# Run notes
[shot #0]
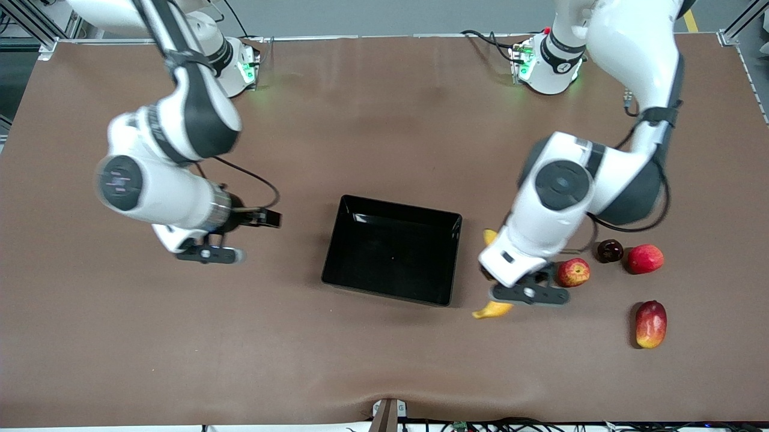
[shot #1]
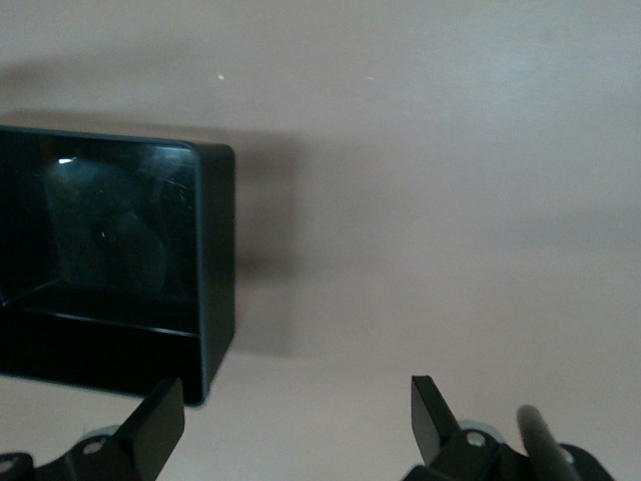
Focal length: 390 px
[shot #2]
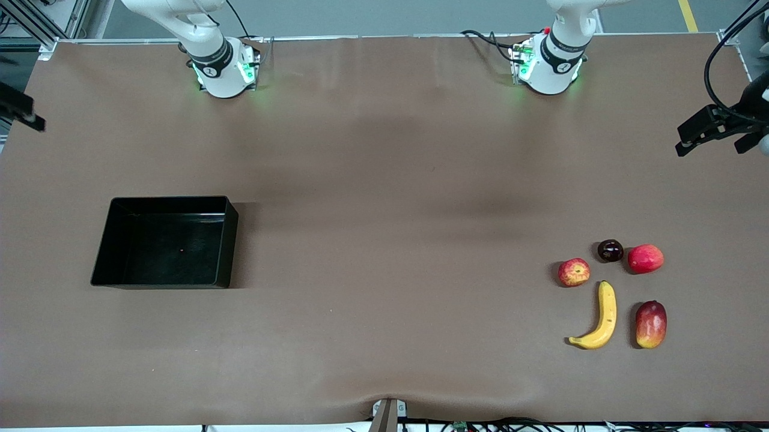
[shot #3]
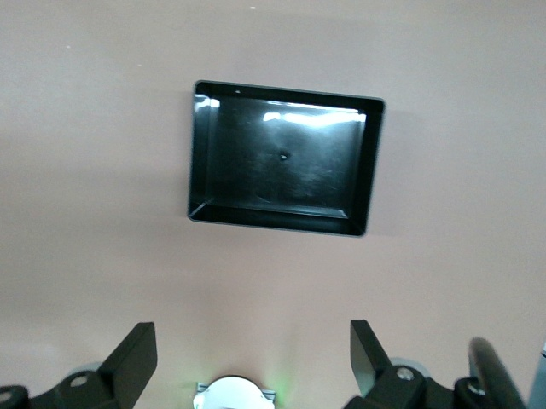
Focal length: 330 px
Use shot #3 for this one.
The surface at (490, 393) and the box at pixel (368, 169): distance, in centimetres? 57 cm
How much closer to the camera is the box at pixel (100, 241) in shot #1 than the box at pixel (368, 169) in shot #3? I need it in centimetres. 21 cm
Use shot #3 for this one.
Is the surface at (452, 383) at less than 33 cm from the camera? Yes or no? no
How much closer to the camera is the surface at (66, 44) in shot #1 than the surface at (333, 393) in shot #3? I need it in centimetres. 40 cm
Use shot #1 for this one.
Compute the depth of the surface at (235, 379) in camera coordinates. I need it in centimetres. 47 cm
